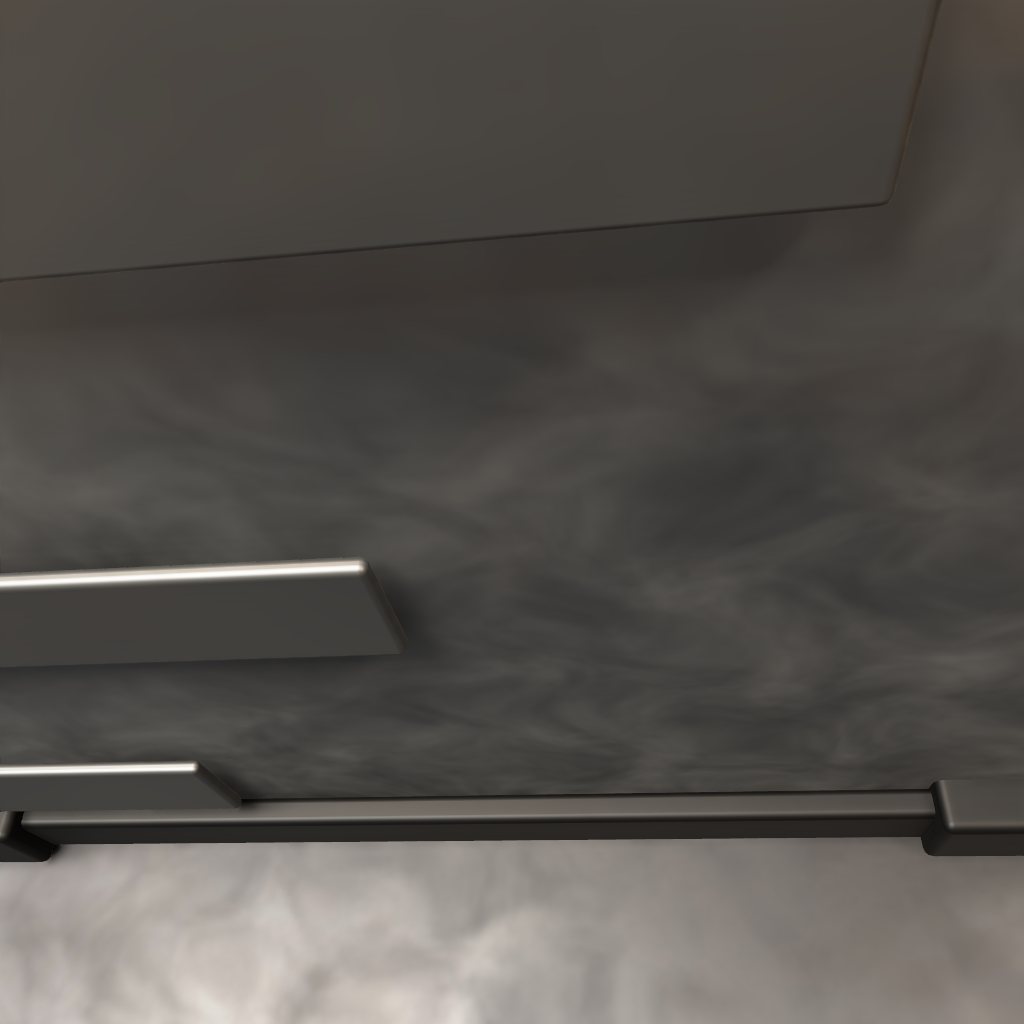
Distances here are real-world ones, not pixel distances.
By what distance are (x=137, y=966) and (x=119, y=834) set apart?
2.73 inches

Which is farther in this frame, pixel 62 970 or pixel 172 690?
pixel 62 970

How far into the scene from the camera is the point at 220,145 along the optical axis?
16.5cm

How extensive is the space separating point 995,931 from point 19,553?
0.47 m

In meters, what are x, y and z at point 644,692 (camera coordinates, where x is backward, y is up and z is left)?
(-0.384, -0.072, -0.053)

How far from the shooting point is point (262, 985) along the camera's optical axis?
1.641 feet

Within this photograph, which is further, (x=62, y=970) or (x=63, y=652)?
(x=62, y=970)

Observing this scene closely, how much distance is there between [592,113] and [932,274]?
0.09 metres

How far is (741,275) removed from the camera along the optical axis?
7.84 inches

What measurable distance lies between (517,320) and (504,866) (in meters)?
0.39

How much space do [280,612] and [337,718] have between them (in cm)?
12.0

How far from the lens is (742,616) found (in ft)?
1.07

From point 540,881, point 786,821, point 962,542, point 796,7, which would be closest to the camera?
point 796,7

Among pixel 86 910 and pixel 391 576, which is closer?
pixel 391 576

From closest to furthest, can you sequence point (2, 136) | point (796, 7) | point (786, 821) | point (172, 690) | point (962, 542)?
point (796, 7) < point (2, 136) < point (962, 542) < point (172, 690) < point (786, 821)

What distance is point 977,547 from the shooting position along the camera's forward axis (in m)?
0.29

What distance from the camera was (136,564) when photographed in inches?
12.10

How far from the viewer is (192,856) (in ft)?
1.78

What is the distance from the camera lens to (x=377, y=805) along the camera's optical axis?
19.84 inches

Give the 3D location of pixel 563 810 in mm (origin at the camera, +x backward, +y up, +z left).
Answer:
(-490, -153, -26)

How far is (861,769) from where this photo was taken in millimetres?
455

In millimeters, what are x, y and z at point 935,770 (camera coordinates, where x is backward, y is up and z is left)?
(-453, -122, -201)

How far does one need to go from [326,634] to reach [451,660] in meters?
0.06
